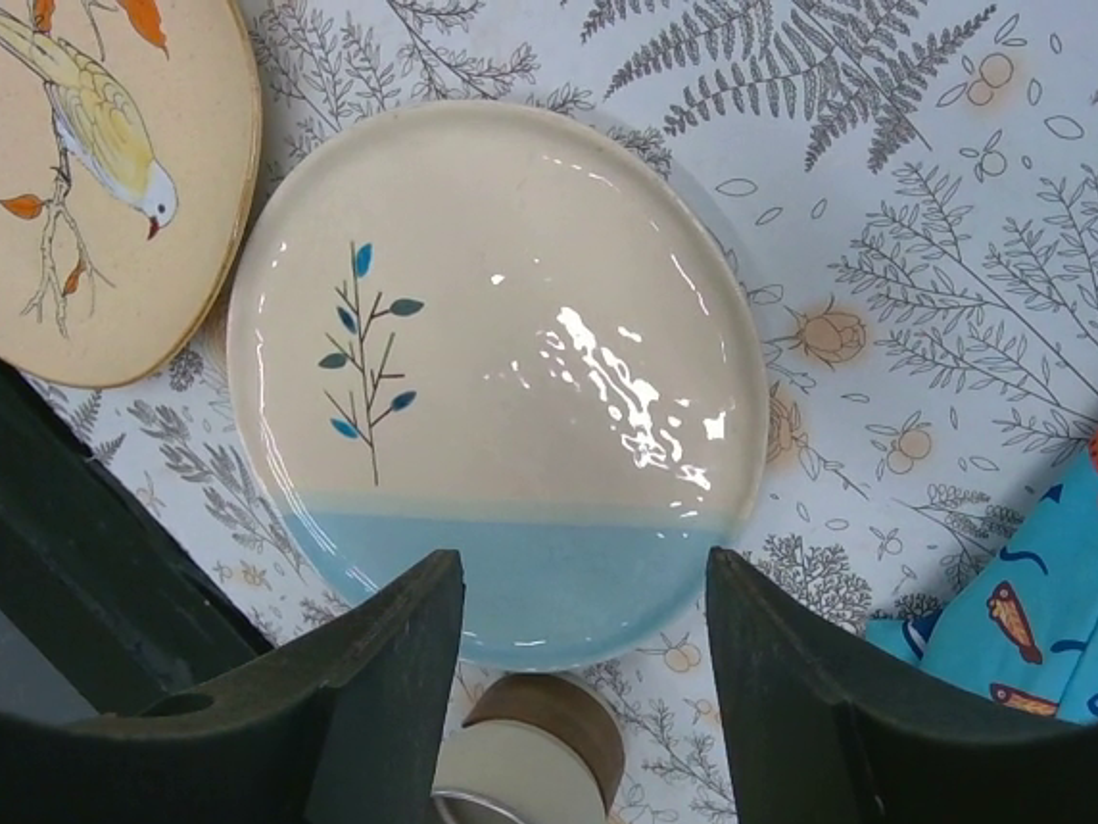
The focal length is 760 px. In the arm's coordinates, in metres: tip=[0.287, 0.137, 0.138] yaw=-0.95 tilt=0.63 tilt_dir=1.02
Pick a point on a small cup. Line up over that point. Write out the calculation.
Small cup: at (532, 767)
Spot straight below the gripper: (683, 427)
Gap right in the image: about -0.039 m
Gap up in the image: about -0.112 m
Image right, in the arm's axes = (cos(yaw), sin(yaw)) = (cos(-0.95), sin(-0.95)) = (0.582, -0.813)
Image up, in the arm's axes = (-sin(yaw), cos(yaw)) = (0.813, 0.582)
Move = gap right * image right + gap up * image up = -0.039 * (0.582, -0.813) + (-0.112) * (0.813, 0.582) = (-0.114, -0.033) m
Target = tip + move = (0.287, 0.137) + (-0.114, -0.033) = (0.173, 0.104) m
Distance to move = sqrt((-0.114)^2 + (-0.033)^2) = 0.119 m
Already lined up (within 0.02 m)? 0.119 >= 0.02, so no
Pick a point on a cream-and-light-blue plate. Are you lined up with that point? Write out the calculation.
Cream-and-light-blue plate: at (494, 344)
Spot straight below the gripper: (683, 427)
Gap right in the image: about -0.069 m
Gap up in the image: about 0.025 m
Image right, in the arm's axes = (cos(yaw), sin(yaw)) = (cos(-0.95), sin(-0.95)) = (0.582, -0.813)
Image up, in the arm's axes = (-sin(yaw), cos(yaw)) = (0.813, 0.582)
Move = gap right * image right + gap up * image up = -0.069 * (0.582, -0.813) + 0.025 * (0.813, 0.582) = (-0.020, 0.071) m
Target = tip + move = (0.287, 0.137) + (-0.020, 0.071) = (0.267, 0.208) m
Distance to move = sqrt((-0.020)^2 + 0.071^2) = 0.074 m
Lined up (within 0.02 m)? 0.074 >= 0.02, so no
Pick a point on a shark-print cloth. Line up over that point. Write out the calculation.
Shark-print cloth: at (1077, 625)
Spot straight below the gripper: (683, 427)
Gap right in the image: about 0.118 m
Gap up in the image: about -0.040 m
Image right, in the arm's axes = (cos(yaw), sin(yaw)) = (cos(-0.95), sin(-0.95)) = (0.582, -0.813)
Image up, in the arm's axes = (-sin(yaw), cos(yaw)) = (0.813, 0.582)
Move = gap right * image right + gap up * image up = 0.118 * (0.582, -0.813) + (-0.040) * (0.813, 0.582) = (0.036, -0.119) m
Target = tip + move = (0.287, 0.137) + (0.036, -0.119) = (0.323, 0.018) m
Distance to move = sqrt(0.036^2 + (-0.119)^2) = 0.124 m
Already lined up (within 0.02 m)? 0.124 >= 0.02, so no
